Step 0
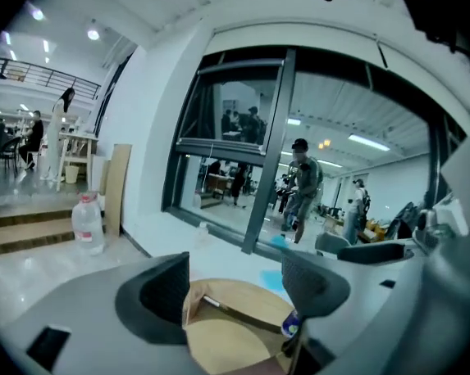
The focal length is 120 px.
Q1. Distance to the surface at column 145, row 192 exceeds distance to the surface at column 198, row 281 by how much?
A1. 20.0 inches

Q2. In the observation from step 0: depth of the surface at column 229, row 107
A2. 35.9 inches

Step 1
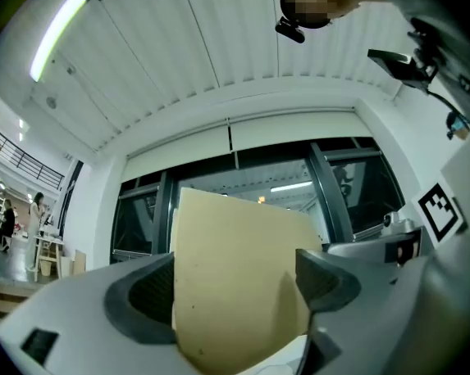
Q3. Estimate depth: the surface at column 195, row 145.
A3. 52.8 inches

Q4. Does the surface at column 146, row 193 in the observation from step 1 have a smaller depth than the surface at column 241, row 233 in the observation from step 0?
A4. Nope

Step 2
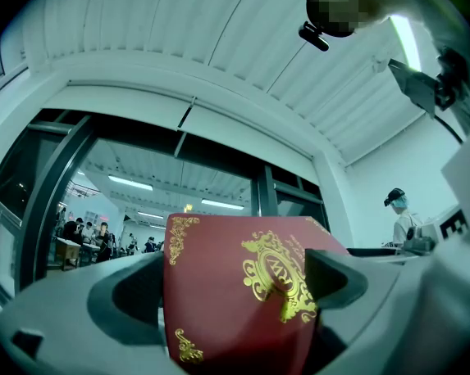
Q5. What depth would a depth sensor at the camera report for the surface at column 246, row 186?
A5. 121.3 inches

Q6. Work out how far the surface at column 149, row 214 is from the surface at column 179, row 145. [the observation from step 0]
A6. 27.9 inches

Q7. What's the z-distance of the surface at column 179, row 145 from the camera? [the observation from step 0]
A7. 41.8 inches

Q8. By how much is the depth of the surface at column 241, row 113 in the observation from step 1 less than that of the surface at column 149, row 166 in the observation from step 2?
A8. 43.1 inches

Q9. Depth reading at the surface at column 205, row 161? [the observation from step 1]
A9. 62.3 inches

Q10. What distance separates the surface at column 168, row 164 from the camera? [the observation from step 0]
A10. 42.1 inches

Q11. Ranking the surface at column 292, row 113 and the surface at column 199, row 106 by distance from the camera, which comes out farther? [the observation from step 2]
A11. The surface at column 292, row 113

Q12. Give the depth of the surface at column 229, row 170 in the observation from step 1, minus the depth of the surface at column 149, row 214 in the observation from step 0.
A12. 18.4 inches

